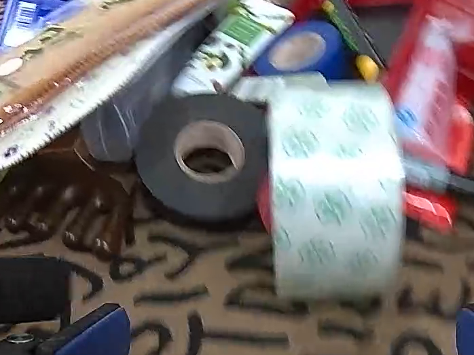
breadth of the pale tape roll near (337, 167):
46 mm
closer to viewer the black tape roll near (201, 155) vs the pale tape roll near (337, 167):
the pale tape roll
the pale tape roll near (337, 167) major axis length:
82 mm
